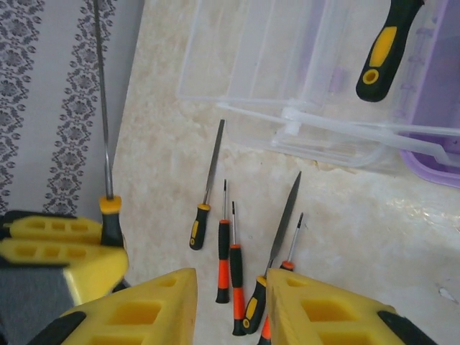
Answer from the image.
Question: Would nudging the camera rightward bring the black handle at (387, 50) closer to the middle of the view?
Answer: yes

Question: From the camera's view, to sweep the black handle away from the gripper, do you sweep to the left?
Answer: no

